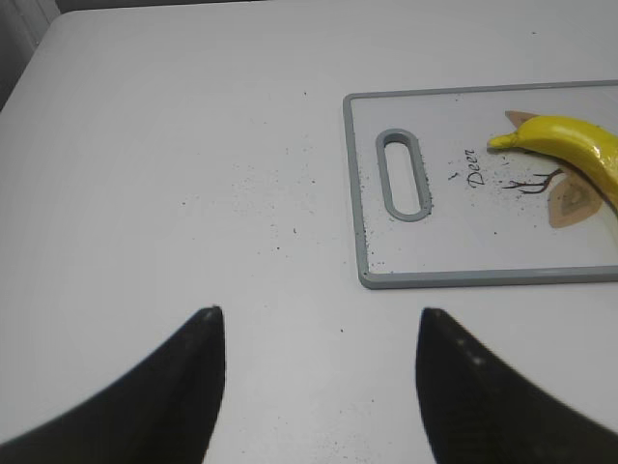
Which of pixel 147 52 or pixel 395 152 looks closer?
pixel 395 152

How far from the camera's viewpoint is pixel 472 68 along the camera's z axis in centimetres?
52.4

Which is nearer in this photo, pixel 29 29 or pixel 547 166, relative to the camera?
pixel 547 166

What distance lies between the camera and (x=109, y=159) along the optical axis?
46.5cm

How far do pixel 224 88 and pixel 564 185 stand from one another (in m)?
0.352

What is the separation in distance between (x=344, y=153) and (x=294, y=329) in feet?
0.606

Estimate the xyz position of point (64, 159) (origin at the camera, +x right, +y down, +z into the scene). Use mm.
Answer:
(-243, -56, 468)

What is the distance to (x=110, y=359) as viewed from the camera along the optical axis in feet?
1.134

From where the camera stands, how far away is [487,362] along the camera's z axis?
92mm

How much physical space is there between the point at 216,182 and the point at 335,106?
15.1 cm

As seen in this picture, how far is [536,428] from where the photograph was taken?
2.76 inches

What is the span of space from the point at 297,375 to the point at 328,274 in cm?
8.4

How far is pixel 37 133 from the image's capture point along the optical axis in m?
0.493

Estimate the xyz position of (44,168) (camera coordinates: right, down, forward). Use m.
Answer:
(-0.258, -0.047, 0.462)

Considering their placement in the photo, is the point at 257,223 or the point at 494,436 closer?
the point at 494,436

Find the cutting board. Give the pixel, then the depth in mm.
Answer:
[455,281], 366 mm

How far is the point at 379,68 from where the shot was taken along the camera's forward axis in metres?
0.533

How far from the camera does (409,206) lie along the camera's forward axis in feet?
1.353
